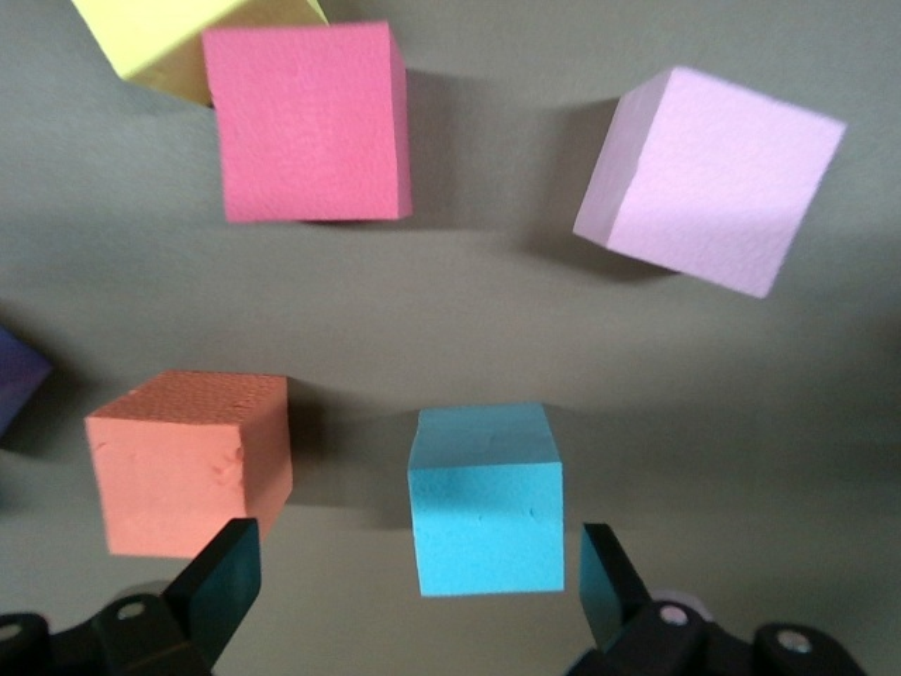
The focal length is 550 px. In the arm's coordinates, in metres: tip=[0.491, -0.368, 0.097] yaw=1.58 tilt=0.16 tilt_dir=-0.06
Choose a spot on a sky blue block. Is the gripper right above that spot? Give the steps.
Sky blue block: pixel (486, 499)
Spot straight below the gripper: (429, 478)
Gap right in the image ≈ 0.022 m
Gap up in the image ≈ -0.009 m
Image right, in the arm's axes = (cos(yaw), sin(yaw)) = (cos(1.58), sin(1.58)) = (-0.009, 1.000)
Image up, in the arm's axes = (-sin(yaw), cos(yaw)) = (-1.000, -0.009)
Move = gap right × image right + gap up × image up = 0.022 × (-0.009, 1.000) + (-0.009) × (-1.000, -0.009) = (0.009, 0.022) m
New position = tip + move = (0.491, -0.368) + (0.009, 0.022) = (0.500, -0.346) m
Length of the move = √(0.009² + 0.022²) = 0.024 m
Lined up (within 0.02 m)? 0.024 ≥ 0.02, so no
